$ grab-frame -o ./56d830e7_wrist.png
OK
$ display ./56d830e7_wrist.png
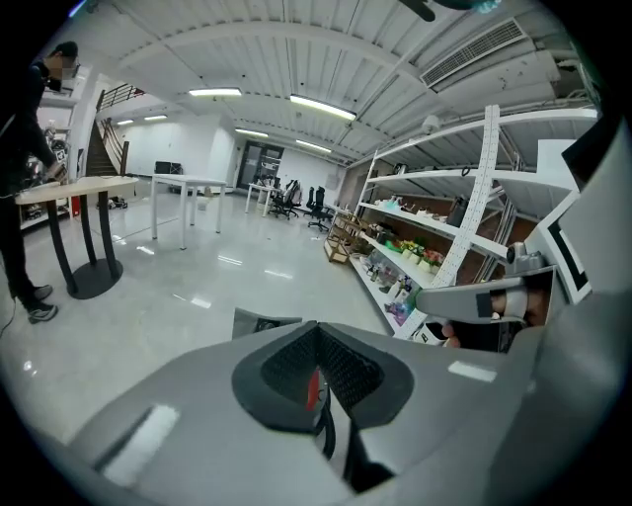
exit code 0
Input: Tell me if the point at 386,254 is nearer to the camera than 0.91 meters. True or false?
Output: False.
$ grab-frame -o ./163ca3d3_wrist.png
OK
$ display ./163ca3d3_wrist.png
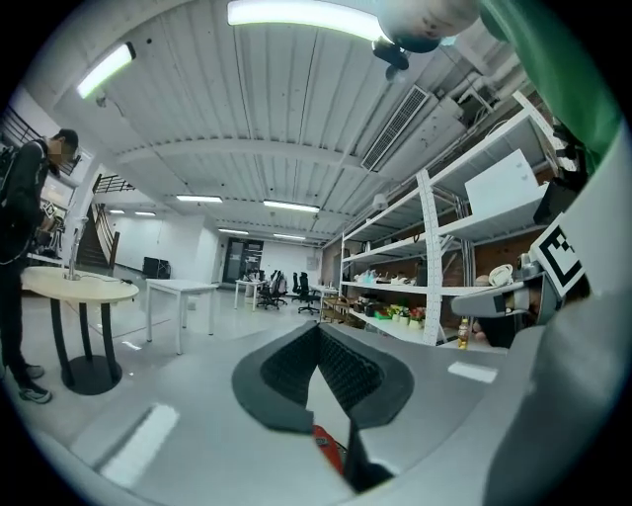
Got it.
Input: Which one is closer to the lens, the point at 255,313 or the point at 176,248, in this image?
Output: The point at 255,313.
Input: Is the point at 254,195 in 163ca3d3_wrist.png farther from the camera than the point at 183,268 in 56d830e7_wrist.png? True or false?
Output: True.
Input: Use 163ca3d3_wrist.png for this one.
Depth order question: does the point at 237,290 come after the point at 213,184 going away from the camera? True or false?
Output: True.
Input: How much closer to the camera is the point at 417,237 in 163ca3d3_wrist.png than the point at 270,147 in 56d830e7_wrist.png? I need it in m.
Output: 4.25 meters.
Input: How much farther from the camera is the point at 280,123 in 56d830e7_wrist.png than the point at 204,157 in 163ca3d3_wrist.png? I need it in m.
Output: 1.69 meters.
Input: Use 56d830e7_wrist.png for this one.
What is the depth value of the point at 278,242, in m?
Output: 2.45 meters.
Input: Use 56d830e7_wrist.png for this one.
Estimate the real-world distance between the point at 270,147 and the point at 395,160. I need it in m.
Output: 5.42 meters.
